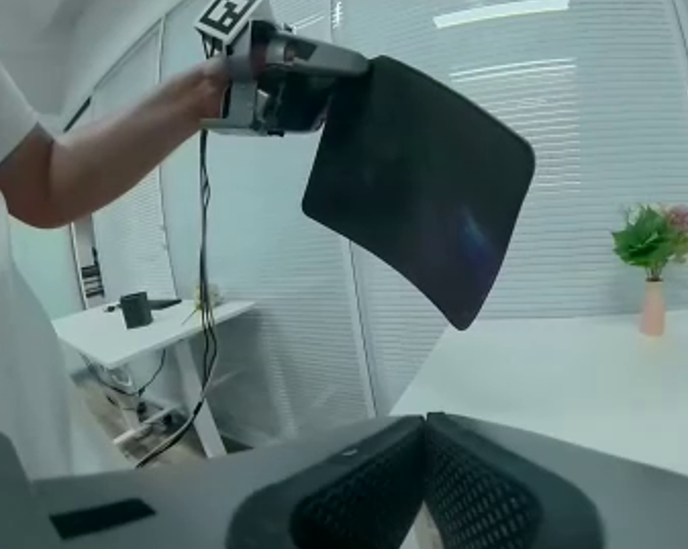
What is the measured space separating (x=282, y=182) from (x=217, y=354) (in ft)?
3.163

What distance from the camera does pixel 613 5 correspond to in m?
0.473

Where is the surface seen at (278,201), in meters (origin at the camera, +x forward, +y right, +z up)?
(1.195, -0.255, 0.277)

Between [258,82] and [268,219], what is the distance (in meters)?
0.965

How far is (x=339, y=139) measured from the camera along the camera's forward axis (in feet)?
1.031

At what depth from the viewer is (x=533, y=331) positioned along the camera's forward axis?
26.73 inches

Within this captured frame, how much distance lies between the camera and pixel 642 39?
457 mm

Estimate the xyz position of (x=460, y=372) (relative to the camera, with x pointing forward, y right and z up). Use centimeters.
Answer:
(58.4, 23.0, -20.5)

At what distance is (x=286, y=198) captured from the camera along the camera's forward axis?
1173 millimetres

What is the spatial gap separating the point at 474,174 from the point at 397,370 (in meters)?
0.911

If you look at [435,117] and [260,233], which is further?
[260,233]

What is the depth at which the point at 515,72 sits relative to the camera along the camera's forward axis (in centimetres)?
67.9

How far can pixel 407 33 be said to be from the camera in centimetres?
82.2

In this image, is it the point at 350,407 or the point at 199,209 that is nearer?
the point at 350,407

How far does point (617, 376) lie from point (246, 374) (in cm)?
150.8

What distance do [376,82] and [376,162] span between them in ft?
0.279

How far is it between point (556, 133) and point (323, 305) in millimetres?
963

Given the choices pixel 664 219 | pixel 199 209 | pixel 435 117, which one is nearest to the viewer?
pixel 435 117

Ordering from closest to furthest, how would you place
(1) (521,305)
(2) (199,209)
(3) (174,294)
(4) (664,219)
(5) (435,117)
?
(5) (435,117) < (4) (664,219) < (1) (521,305) < (2) (199,209) < (3) (174,294)

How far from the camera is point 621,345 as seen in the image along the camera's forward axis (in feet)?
1.591

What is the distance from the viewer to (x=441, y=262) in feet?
0.946

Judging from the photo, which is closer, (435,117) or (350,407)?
(435,117)

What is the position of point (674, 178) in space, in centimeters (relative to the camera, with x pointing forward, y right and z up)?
(49.4, 86.0, 26.2)
